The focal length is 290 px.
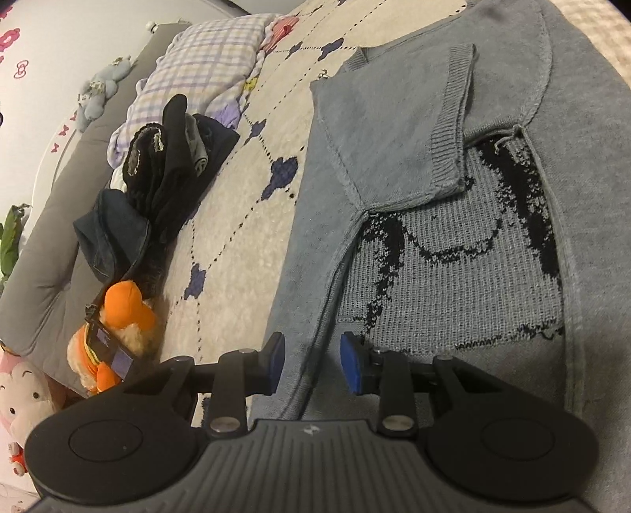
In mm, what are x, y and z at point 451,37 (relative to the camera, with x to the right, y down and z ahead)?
(133, -218, 189)

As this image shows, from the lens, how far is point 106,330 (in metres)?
0.36

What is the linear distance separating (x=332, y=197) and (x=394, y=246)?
2.98 inches

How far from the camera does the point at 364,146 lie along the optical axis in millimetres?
221

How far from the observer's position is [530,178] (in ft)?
0.38

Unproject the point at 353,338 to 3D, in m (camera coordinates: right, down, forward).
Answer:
(0.018, 0.030, 0.121)

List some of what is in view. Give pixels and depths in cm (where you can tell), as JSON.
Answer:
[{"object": "orange plush toy", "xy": [118, 311], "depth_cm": 37.2}, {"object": "cream blanket", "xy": [236, 197], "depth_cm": 40.2}, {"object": "plaid quilt", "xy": [208, 51], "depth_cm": 66.1}, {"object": "grey-blue knitted sweater", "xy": [394, 138], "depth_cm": 19.9}, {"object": "white plush", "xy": [19, 394]}]

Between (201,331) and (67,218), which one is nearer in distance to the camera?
(201,331)

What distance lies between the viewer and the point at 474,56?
0.16m

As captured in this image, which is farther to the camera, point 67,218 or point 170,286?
point 67,218

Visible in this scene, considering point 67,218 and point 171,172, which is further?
point 67,218

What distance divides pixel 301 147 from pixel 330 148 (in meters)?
0.07

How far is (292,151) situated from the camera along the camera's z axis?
1.066 ft

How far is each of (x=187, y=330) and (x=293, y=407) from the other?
26.4 cm

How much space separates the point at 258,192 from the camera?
13.77 inches

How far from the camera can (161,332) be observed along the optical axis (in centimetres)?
44.1

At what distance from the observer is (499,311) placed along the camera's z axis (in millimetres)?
113

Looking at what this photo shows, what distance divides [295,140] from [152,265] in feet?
1.26
